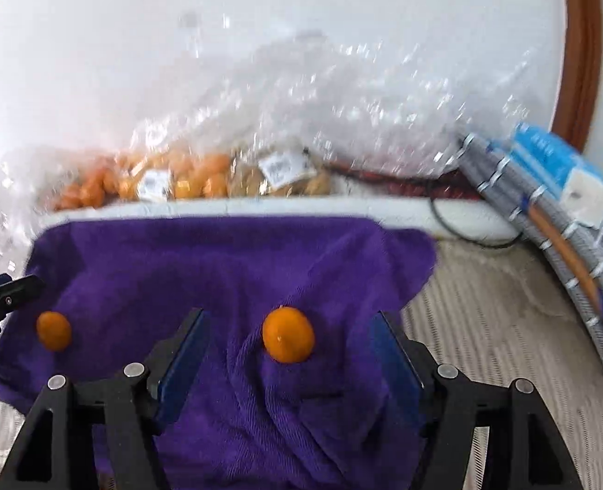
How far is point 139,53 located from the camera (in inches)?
10.80

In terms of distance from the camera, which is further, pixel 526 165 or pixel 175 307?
pixel 526 165

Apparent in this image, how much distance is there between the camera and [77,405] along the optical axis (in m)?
0.053

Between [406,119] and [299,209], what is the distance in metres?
0.159

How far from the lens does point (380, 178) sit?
0.302 meters

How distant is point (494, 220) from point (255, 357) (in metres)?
0.243

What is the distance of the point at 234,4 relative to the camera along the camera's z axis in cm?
24.9

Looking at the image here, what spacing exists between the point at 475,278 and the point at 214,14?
1.341 ft

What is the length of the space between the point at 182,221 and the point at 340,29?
29.1 centimetres

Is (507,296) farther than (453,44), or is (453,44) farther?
(453,44)

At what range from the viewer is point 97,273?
23.5cm

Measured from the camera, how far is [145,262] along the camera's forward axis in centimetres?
24.2

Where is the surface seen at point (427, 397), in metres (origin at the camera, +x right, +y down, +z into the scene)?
(0.035, 0.042, 0.066)

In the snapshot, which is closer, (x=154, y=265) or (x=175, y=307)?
(x=175, y=307)

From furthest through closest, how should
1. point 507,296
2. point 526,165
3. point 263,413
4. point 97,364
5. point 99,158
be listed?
point 99,158 → point 526,165 → point 507,296 → point 97,364 → point 263,413

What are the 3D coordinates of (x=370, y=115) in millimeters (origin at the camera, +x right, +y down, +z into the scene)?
(77, -143, 287)

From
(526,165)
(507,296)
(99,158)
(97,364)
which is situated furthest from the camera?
(99,158)

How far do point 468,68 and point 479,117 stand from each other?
70 mm

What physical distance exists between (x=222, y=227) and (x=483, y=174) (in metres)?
0.245

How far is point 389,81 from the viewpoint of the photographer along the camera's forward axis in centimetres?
27.0

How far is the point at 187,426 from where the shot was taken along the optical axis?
142 mm

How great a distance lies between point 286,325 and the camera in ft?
0.543

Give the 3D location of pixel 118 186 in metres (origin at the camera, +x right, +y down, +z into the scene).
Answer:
(-0.247, -0.079, 0.324)
